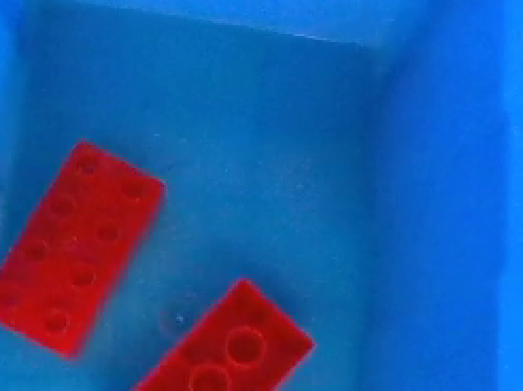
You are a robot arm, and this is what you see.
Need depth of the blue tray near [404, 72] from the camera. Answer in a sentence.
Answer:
Along the camera's viewing axis, the blue tray near [404, 72] is 0.247 m out.
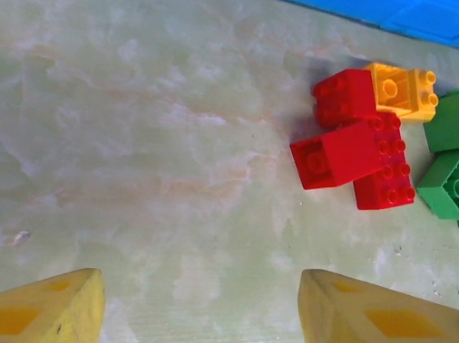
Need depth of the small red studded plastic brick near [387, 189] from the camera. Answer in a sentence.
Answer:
Along the camera's viewing axis, the small red studded plastic brick near [387, 189] is 0.230 m out.
